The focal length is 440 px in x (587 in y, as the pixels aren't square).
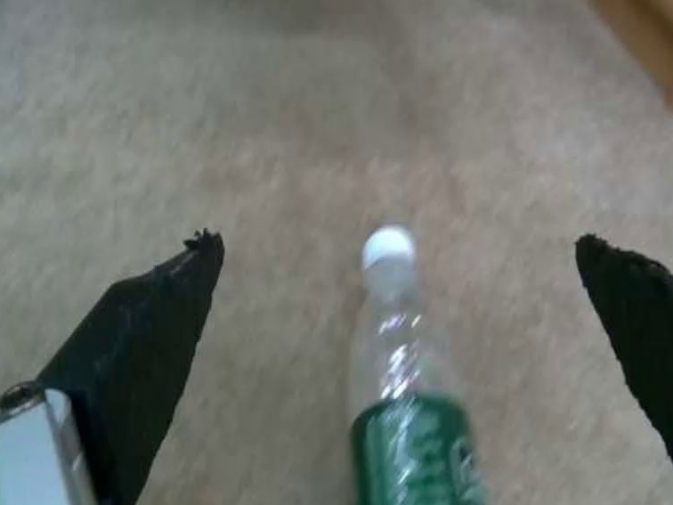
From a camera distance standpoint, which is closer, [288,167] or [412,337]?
[412,337]

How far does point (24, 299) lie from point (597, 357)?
0.355m

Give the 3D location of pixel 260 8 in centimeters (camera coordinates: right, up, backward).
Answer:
(-7.3, 17.8, -42.3)

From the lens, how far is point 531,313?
0.299 m

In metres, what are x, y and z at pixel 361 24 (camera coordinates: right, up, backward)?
(0.027, 0.177, -0.445)

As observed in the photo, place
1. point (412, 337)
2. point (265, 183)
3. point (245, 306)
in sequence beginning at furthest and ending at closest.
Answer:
1. point (265, 183)
2. point (245, 306)
3. point (412, 337)

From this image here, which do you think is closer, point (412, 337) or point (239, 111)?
point (412, 337)

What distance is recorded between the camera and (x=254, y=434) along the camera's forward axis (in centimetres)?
22.6

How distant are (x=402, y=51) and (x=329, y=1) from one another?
89 millimetres

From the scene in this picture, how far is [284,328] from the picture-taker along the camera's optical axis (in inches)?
10.19

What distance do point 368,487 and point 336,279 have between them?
12.2 cm

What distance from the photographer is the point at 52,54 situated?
33.5 centimetres

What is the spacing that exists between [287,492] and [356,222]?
0.148 m

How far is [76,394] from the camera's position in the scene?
0.070 metres

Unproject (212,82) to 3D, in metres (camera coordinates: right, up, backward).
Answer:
(-0.100, 0.103, -0.356)

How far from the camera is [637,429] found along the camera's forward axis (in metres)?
0.267

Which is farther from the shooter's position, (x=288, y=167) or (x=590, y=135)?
(x=590, y=135)

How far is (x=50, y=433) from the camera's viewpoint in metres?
0.064

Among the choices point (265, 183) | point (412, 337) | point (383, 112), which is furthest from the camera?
point (383, 112)

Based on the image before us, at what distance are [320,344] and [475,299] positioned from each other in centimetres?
11.4

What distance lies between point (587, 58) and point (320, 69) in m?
0.355

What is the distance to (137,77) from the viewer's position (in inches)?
13.42

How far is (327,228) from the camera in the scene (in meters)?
0.303
